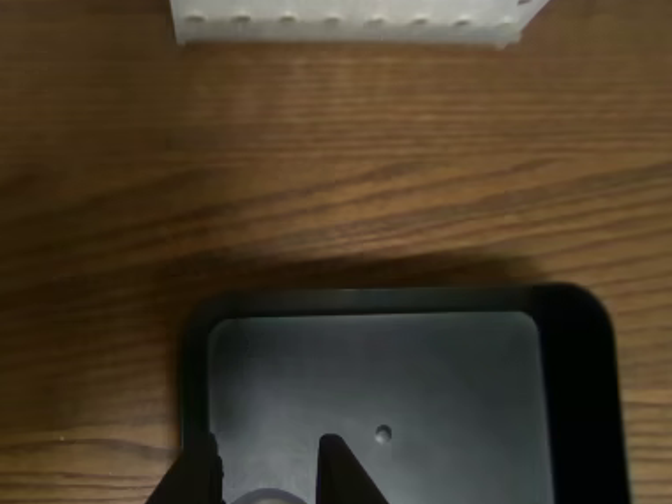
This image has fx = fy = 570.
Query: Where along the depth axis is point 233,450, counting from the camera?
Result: 25.5 cm
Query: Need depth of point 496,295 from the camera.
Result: 26.3 cm
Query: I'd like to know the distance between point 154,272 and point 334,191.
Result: 9.8 cm
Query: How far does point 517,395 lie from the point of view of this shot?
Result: 28.8 cm
